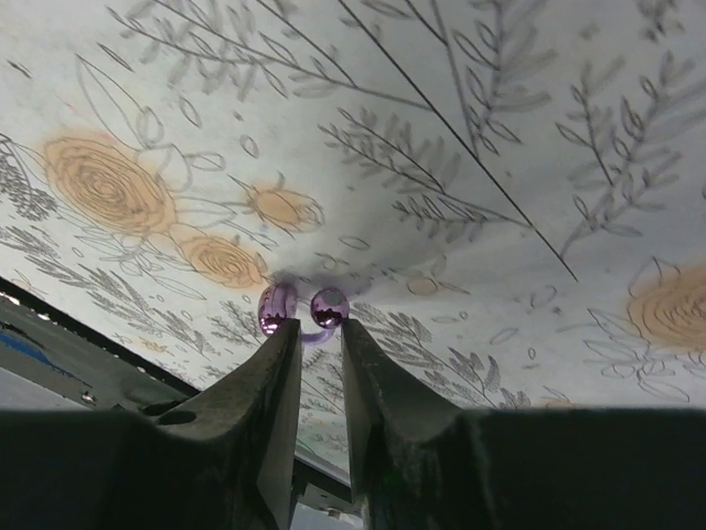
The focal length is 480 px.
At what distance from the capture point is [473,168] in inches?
4.21

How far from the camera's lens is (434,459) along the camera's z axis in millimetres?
44

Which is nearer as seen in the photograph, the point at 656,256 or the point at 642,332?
the point at 656,256

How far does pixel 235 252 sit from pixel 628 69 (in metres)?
0.111

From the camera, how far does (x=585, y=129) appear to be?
95 mm

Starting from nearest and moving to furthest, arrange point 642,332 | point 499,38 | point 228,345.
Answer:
point 499,38, point 642,332, point 228,345

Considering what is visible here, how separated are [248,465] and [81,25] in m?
0.095

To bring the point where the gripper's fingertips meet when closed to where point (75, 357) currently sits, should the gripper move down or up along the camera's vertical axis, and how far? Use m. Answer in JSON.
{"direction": "down", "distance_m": 0.032}

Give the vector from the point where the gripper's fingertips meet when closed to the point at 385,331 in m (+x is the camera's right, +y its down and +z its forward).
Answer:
(0.021, 0.004, 0.021)

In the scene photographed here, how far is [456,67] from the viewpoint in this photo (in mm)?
90

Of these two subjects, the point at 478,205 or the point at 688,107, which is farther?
the point at 478,205

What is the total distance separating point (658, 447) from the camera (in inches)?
1.28

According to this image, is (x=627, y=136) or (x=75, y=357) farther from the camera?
(x=75, y=357)

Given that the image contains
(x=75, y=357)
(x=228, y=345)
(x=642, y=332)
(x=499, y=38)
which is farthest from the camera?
(x=75, y=357)

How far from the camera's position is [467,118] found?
0.320ft

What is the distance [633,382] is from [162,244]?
0.537 feet

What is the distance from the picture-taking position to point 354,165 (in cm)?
11.3

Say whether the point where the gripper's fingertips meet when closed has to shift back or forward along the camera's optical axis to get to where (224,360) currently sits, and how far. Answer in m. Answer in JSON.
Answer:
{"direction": "forward", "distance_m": 0.072}

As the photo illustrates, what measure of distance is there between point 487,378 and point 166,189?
0.131 m

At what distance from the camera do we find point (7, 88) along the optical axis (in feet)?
0.374

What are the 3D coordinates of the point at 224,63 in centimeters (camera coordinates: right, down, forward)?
(-2.7, -4.2, 9.8)

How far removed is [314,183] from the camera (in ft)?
0.393

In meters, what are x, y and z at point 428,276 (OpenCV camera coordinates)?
(0.022, 0.003, 0.141)

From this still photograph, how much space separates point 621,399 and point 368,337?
0.358ft

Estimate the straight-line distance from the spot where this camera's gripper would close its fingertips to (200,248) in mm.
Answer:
47

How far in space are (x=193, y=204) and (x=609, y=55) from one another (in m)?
0.105

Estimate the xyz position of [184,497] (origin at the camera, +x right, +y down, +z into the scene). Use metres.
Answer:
(-0.016, 0.022, 0.045)
